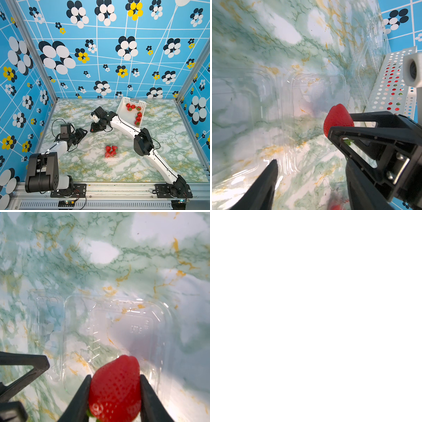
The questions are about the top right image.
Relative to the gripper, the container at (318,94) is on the right.
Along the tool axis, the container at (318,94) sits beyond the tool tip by 10.1 centimetres.
